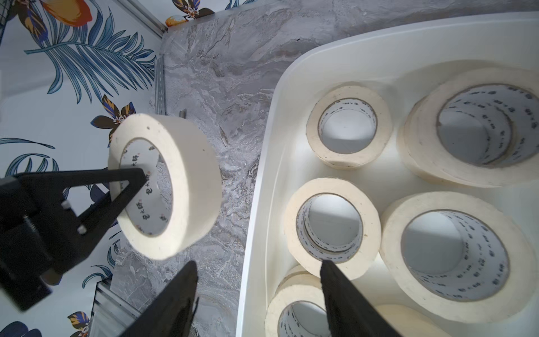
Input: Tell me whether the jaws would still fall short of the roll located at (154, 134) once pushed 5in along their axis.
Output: No.
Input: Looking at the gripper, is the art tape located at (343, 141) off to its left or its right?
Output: Right.
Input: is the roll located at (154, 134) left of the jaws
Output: Yes.
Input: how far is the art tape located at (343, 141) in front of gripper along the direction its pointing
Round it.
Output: 0.24m.
